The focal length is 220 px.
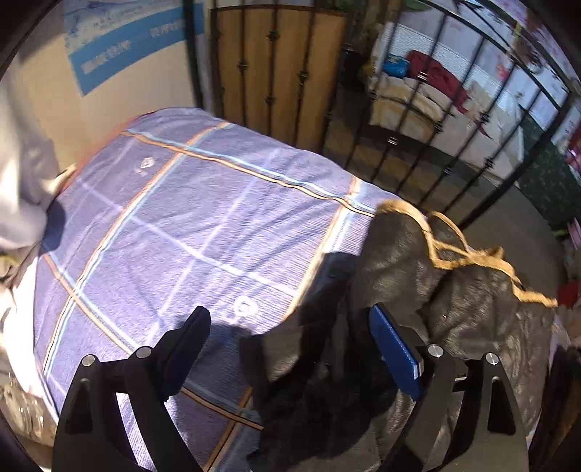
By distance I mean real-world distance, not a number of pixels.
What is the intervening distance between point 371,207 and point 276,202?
0.147m

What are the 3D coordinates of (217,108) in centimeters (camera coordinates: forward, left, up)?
(82.0, 32.4, 60.3)

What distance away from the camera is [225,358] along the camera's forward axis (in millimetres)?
222

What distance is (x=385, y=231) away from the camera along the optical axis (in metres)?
0.157

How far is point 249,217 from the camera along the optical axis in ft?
1.001

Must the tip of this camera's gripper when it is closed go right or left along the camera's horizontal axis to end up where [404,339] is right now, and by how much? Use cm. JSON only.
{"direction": "right", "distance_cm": 4.8}

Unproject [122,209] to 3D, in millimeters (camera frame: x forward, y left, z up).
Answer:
(287, 276, 57)

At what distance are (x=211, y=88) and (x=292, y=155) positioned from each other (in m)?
0.720

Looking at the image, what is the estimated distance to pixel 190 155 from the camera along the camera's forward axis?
352 millimetres

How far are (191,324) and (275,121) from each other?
861 mm

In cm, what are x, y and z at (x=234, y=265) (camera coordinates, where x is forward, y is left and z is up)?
(27.6, 7.1, -2.7)

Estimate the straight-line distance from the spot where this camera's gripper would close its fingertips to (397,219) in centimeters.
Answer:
10.2

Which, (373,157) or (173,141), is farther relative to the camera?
(373,157)

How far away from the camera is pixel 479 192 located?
1.112m

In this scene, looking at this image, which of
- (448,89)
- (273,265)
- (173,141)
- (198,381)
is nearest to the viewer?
(198,381)

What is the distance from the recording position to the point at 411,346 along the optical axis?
0.074m

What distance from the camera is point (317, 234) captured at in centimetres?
29.8

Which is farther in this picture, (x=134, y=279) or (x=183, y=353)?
(x=134, y=279)

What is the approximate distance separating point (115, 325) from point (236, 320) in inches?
6.70

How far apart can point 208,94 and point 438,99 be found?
1175mm

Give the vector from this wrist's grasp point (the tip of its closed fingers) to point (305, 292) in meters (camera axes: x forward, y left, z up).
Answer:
(0.135, -0.018, -0.023)

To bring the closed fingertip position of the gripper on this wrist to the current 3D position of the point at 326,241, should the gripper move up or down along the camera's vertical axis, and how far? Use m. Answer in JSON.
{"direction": "up", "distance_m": 0.038}

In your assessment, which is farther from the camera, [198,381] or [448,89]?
[448,89]

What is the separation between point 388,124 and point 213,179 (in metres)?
0.990

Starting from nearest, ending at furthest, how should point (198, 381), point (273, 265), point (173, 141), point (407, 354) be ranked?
point (407, 354) < point (198, 381) < point (273, 265) < point (173, 141)

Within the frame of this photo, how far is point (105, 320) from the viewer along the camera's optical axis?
0.688ft

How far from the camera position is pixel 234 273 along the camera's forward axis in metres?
0.271
